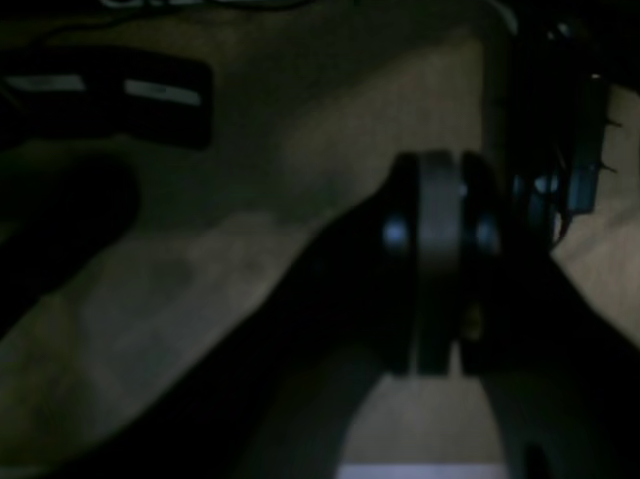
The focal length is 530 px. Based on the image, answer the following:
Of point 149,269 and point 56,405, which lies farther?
point 56,405

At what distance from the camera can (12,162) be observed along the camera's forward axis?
2.814ft

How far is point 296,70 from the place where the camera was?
0.692 m

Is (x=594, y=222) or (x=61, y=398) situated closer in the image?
(x=594, y=222)

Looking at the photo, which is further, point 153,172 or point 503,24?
point 153,172

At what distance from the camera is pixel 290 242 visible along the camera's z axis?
0.825 meters

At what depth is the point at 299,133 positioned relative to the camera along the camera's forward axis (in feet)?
2.406

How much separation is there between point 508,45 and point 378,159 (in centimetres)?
22.7

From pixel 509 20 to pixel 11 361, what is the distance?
40.10 inches

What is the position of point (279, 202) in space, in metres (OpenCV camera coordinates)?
(-0.054, -0.054, 0.794)

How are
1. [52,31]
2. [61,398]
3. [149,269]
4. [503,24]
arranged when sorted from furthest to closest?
[61,398]
[149,269]
[52,31]
[503,24]

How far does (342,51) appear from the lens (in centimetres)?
66.6

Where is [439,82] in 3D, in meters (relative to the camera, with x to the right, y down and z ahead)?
(0.152, -0.202, 0.657)

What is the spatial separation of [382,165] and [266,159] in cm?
16.2

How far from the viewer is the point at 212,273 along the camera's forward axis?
885mm

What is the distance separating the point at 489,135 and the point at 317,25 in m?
0.259

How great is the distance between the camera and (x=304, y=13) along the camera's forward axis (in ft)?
2.144

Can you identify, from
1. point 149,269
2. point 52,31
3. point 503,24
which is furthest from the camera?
point 149,269

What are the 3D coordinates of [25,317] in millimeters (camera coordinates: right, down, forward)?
(-484, 130, 1014)

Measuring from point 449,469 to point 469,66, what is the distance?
2.714 feet

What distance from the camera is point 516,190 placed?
66.8 cm

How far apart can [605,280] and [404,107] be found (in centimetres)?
44.6

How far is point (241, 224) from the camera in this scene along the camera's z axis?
82.7 centimetres
